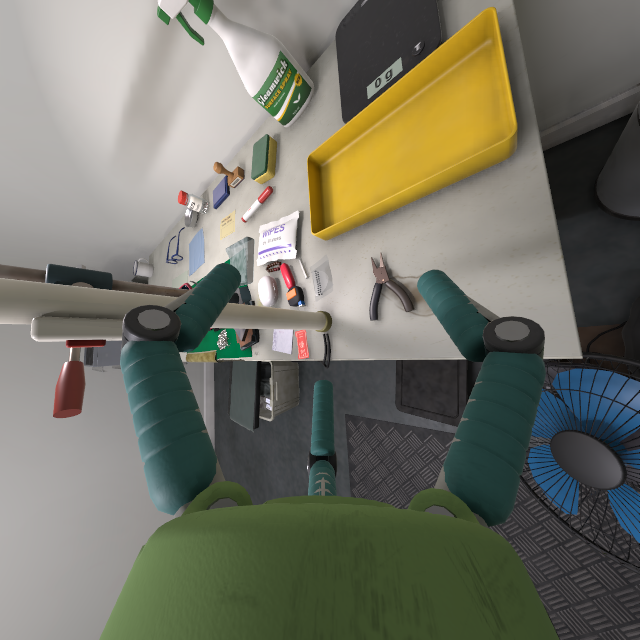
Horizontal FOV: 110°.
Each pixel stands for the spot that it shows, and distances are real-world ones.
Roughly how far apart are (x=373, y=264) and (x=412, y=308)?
10.1cm

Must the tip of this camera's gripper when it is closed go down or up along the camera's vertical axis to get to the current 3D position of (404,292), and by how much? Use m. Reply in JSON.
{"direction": "up", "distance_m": 0.043}

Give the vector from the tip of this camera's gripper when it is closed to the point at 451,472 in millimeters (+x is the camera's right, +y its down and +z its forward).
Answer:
(26, 34, -78)

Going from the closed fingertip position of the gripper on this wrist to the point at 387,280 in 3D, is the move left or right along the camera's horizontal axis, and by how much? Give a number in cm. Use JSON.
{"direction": "right", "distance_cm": 10.4}

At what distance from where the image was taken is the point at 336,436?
132.4 centimetres

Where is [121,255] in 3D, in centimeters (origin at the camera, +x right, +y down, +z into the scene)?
(-126.9, -41.2, 143.4)

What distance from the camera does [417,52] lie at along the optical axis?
0.330m

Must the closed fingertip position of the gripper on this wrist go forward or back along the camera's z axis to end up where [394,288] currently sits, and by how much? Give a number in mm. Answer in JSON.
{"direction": "forward", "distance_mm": 218}

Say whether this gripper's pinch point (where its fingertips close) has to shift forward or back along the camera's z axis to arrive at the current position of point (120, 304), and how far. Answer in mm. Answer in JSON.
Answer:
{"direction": "forward", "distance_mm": 75}

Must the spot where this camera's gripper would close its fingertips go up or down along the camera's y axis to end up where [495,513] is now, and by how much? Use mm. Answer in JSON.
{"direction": "down", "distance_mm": 38}

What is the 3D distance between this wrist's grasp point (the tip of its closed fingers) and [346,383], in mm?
1230

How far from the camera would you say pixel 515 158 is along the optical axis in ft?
0.878

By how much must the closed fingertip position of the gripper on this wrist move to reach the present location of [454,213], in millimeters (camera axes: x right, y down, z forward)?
(180, -147, 177)

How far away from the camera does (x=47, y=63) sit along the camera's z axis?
1.617ft

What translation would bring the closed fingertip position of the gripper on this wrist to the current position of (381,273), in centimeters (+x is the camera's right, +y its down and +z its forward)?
(9.6, -7.7, 23.4)

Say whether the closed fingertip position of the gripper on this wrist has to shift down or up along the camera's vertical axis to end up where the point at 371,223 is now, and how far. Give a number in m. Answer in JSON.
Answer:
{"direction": "up", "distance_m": 0.169}

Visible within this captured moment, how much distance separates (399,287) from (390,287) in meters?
0.014

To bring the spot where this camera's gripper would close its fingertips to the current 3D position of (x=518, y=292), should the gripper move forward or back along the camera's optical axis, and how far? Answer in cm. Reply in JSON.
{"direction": "forward", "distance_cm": 13.0}

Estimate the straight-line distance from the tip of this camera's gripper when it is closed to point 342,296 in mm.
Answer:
300
